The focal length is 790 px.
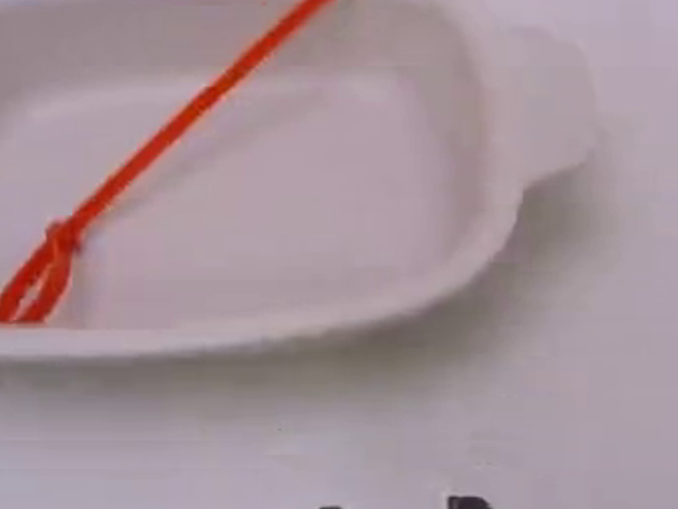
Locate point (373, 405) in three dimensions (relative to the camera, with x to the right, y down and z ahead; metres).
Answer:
(0.010, 0.041, 0.214)

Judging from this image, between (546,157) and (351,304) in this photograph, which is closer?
(351,304)

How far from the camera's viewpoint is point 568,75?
0.229m

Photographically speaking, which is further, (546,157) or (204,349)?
(546,157)

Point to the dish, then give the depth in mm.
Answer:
(499, 198), 201 mm

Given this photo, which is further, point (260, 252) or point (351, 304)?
point (260, 252)

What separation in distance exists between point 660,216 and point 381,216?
88 mm

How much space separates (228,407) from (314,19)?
13.7 cm

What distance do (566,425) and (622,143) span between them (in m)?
0.106

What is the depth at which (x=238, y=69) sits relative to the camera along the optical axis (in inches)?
10.77

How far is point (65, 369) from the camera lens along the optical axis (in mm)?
227

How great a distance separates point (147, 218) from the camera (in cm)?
25.5

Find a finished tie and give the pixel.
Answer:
(208, 103)

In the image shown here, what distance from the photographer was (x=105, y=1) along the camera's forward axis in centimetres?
27.3

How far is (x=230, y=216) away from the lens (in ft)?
0.831

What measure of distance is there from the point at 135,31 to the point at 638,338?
0.641 feet

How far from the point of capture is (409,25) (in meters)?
0.261

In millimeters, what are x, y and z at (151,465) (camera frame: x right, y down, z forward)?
(-49, 55, 210)

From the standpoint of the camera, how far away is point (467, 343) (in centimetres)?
22.2
